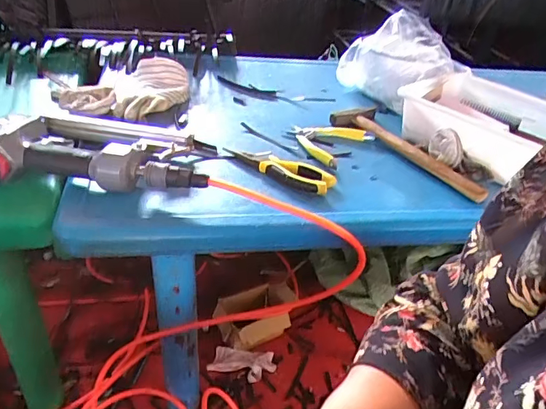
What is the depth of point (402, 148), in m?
0.707
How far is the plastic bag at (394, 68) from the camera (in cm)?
87.1
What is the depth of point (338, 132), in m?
0.697
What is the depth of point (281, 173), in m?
0.624
